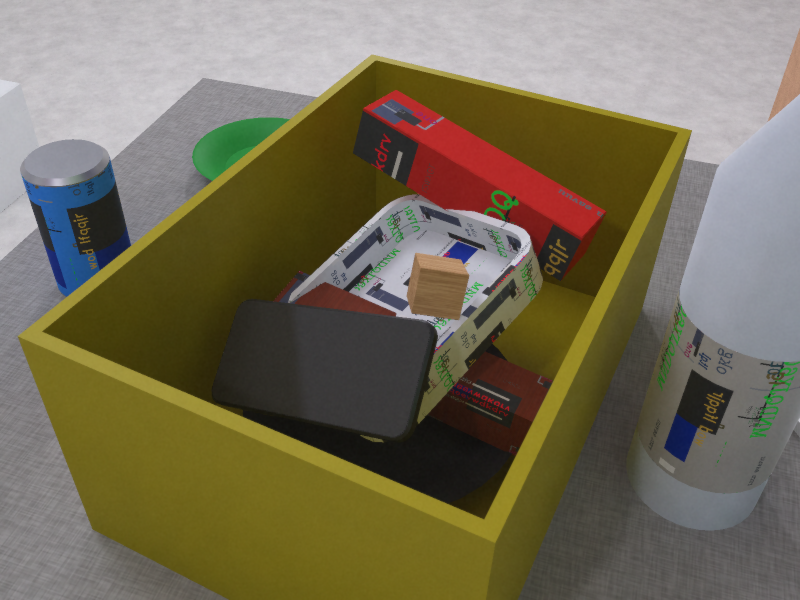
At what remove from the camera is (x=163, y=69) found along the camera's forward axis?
2.775 m

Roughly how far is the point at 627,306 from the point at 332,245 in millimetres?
261

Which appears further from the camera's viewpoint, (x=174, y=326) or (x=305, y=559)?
(x=174, y=326)

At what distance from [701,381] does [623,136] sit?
0.220 meters

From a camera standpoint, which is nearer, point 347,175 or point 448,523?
point 448,523

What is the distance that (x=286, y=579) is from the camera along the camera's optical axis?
0.444 meters

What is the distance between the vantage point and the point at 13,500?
54.7cm

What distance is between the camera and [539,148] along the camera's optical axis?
650 mm

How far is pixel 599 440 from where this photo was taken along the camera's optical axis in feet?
1.951

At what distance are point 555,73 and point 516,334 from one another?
231.9cm

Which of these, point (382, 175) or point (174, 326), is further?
point (382, 175)

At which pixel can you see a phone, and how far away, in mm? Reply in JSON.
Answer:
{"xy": [327, 367], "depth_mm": 488}

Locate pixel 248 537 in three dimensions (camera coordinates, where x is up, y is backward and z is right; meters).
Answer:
(-0.125, -0.435, -0.079)

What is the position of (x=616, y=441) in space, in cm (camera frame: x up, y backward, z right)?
(-10.1, -59.4, 15.5)

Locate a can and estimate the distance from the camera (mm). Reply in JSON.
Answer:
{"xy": [75, 209], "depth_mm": 633}

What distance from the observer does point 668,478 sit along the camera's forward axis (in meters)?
0.525

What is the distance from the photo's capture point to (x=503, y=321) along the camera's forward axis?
0.524 meters

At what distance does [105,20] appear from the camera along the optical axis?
3072mm

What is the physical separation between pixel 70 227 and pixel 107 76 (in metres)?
2.305
